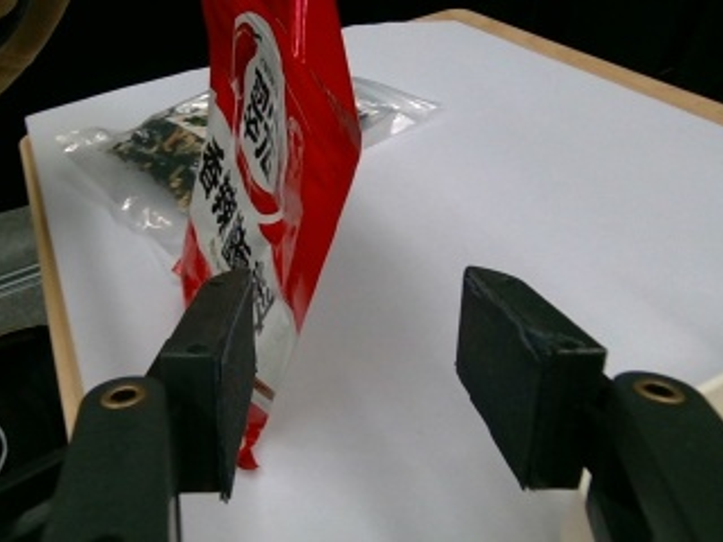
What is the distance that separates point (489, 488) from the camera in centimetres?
21.5

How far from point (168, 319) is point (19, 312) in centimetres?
116.7

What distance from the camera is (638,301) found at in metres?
0.29

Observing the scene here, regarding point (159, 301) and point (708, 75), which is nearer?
point (159, 301)

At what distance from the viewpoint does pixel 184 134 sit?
38.7 cm

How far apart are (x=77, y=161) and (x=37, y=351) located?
0.16m

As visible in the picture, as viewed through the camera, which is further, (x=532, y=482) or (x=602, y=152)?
(x=602, y=152)

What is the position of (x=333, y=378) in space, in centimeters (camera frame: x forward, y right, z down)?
(25.5, -1.5, 5.6)

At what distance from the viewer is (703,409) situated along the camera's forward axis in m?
0.07

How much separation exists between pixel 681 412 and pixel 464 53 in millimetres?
550

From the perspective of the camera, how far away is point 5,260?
4.268ft

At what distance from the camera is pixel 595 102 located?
45.8 centimetres

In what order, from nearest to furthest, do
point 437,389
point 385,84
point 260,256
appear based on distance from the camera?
1. point 260,256
2. point 437,389
3. point 385,84

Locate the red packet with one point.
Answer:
[274, 159]

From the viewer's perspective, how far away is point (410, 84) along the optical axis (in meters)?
0.49

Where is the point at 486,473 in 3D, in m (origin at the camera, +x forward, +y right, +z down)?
(0.220, 0.054, 0.089)

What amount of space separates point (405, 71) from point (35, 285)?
3.916 ft

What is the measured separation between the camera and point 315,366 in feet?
0.85
